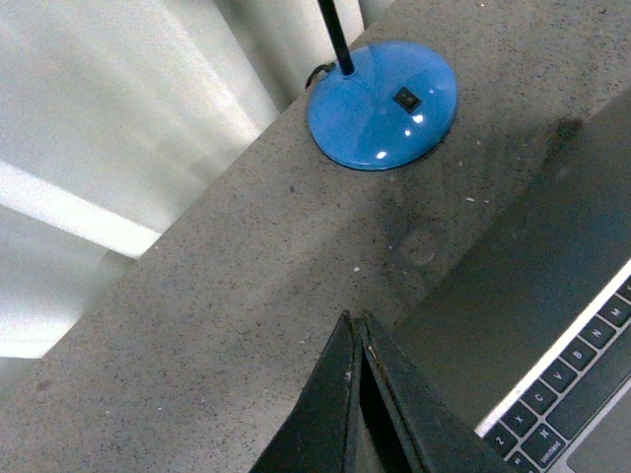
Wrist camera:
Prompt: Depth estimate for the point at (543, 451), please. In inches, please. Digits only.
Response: 9.5

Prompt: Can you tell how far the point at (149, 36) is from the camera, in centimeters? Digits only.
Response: 27.7

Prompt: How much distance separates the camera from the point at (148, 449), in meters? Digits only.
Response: 0.324

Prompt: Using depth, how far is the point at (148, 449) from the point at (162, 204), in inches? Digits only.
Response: 8.7

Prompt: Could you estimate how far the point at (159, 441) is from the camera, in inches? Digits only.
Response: 12.8

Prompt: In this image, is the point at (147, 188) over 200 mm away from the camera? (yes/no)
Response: Yes.

